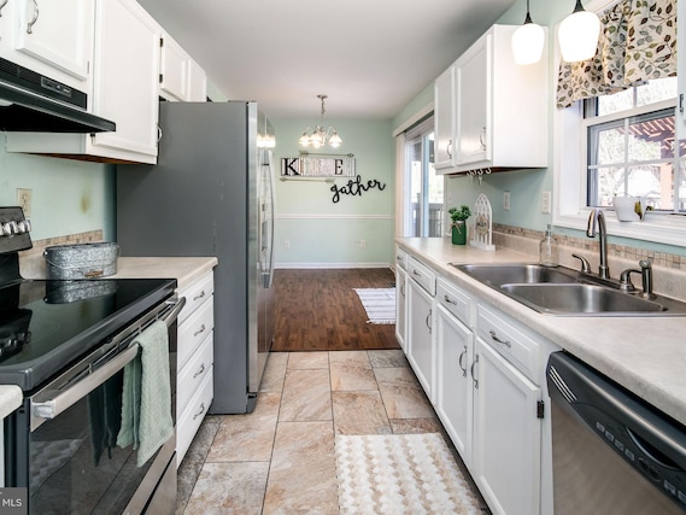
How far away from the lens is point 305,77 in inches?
177

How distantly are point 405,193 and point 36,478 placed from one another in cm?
603

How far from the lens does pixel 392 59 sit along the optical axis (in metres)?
3.93

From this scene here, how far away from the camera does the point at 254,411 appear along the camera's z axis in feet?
7.98

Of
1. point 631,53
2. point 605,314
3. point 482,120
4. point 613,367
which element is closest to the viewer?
point 613,367

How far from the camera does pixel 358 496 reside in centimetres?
174

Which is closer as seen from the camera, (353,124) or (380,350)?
(380,350)

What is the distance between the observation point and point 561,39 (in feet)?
5.55

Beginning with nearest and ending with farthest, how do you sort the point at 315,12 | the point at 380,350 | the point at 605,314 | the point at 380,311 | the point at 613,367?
the point at 613,367
the point at 605,314
the point at 315,12
the point at 380,350
the point at 380,311

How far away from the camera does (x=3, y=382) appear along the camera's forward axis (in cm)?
76

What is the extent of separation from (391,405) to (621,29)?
2084mm

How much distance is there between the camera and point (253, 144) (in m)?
2.29

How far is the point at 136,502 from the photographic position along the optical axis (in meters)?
1.24

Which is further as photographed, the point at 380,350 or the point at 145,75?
the point at 380,350

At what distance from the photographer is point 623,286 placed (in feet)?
5.22

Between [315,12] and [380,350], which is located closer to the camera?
[315,12]

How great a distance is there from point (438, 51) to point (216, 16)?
184 centimetres

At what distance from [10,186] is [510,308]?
1809 mm

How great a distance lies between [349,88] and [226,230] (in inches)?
129

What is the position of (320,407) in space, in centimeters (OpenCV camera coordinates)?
(-13, 86, 250)

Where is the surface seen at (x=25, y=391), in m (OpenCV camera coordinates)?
(-0.58, 0.24, 0.78)

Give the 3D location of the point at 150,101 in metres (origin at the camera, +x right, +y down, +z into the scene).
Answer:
(-0.93, -0.75, 2.07)

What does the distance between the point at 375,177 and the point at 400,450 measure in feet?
18.6
